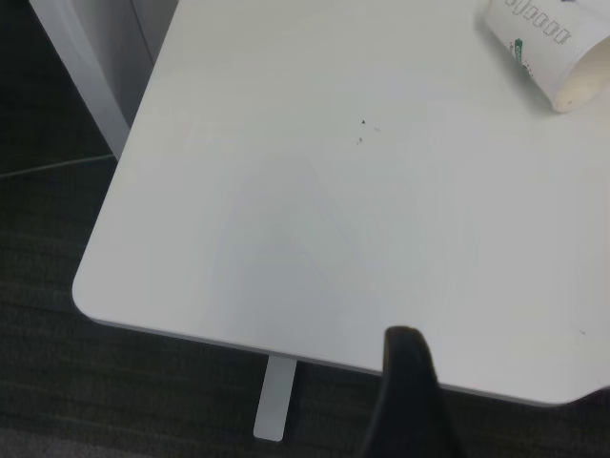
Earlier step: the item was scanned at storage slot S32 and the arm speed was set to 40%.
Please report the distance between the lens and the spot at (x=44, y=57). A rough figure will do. 190 cm.
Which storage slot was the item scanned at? Slot S32
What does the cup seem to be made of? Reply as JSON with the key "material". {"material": "paper"}
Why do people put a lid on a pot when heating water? A lid keeps the heat in, so the water boils sooner.
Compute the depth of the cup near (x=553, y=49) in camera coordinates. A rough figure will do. 53 cm.
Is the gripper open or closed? It looks open.
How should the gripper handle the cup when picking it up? Grip it gently so that its thin sides don't get crushed.
